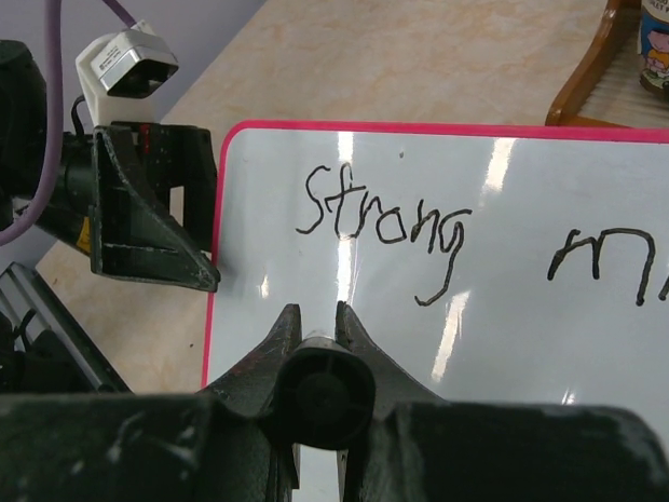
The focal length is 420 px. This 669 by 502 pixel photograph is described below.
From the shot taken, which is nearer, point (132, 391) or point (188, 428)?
point (188, 428)

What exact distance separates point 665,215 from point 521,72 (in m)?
0.350

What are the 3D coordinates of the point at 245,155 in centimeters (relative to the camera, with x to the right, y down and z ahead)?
(-6.3, -6.7, 29.9)

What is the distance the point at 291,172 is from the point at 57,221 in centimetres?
35.3

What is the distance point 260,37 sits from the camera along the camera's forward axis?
0.736m

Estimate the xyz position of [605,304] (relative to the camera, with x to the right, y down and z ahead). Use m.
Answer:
(0.121, 0.024, 0.187)

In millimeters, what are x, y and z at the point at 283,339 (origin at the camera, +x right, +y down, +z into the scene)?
(-14, 24, 113)

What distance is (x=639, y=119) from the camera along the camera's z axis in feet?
1.243

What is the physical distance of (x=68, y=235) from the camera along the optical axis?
0.496 metres

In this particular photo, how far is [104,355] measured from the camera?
50.9cm

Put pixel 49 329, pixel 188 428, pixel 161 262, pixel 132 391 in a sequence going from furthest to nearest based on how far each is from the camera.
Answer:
1. pixel 49 329
2. pixel 132 391
3. pixel 161 262
4. pixel 188 428

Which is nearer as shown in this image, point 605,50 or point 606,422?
point 606,422

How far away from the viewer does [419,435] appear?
0.037m

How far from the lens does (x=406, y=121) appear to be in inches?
19.68

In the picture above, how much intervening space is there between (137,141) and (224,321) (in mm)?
143

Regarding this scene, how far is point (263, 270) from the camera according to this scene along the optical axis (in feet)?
0.969

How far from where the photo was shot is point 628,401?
0.605 feet

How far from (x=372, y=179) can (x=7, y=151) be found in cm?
25.9

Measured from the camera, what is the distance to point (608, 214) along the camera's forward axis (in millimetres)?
184

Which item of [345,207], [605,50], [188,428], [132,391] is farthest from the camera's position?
[132,391]

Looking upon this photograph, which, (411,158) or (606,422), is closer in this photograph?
(606,422)

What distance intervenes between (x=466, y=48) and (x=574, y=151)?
393 millimetres

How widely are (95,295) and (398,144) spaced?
50.7cm
